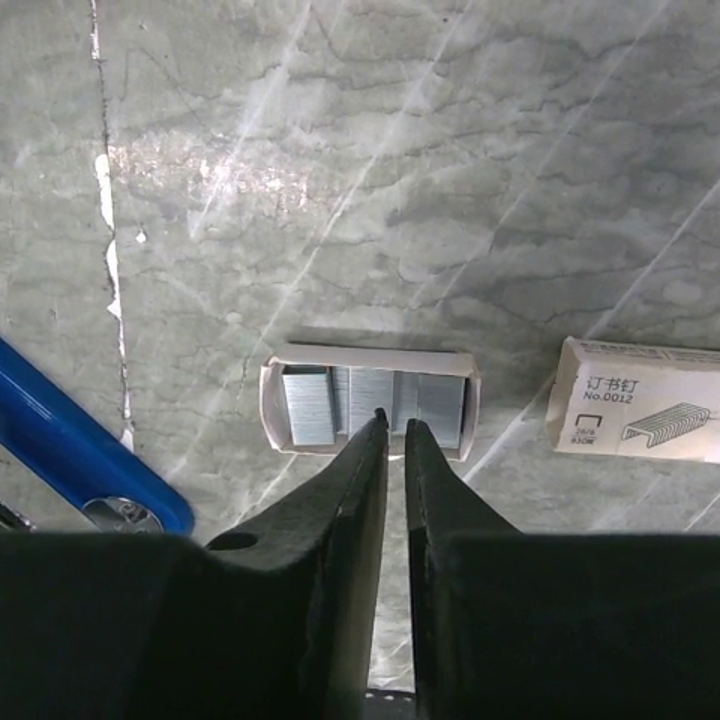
Q1. How far to the left or right of where the gripper is pointing is the box at x=639, y=401 (inches)? Digits only. Positive means left.
A1. -2.6

Q2. What's the z-distance of the box at x=639, y=401 from the camera (inches)? Digits only.
A2. 6.2

